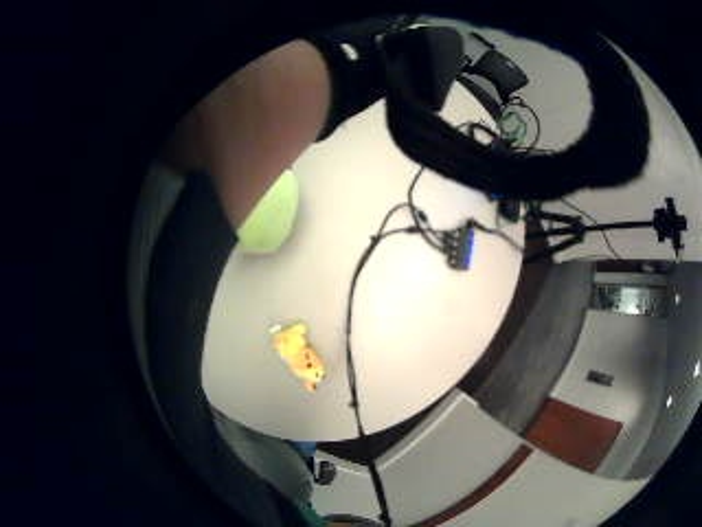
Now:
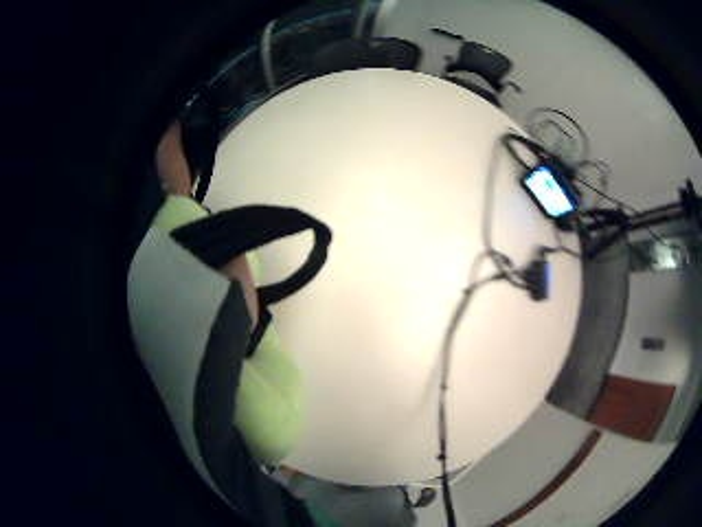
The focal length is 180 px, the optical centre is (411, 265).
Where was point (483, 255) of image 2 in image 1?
[400, 207]
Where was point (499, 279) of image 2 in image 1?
[412, 233]
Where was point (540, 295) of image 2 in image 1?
[460, 265]
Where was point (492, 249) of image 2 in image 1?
[411, 203]
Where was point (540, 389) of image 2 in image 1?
[453, 372]
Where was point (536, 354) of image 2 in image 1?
[449, 329]
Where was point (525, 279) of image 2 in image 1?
[442, 241]
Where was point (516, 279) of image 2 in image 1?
[432, 238]
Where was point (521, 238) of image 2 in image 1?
[450, 205]
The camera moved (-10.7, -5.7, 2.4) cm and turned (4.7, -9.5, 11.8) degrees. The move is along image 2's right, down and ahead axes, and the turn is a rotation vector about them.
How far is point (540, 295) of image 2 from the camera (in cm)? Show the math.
Same point in image 1: (460, 265)
Lens distortion: too large to triangulate
Depth ≈ 29.0 cm
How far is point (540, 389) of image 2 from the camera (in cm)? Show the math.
Same point in image 1: (453, 372)
Lens distortion: too large to triangulate
Depth ≈ 27.9 cm
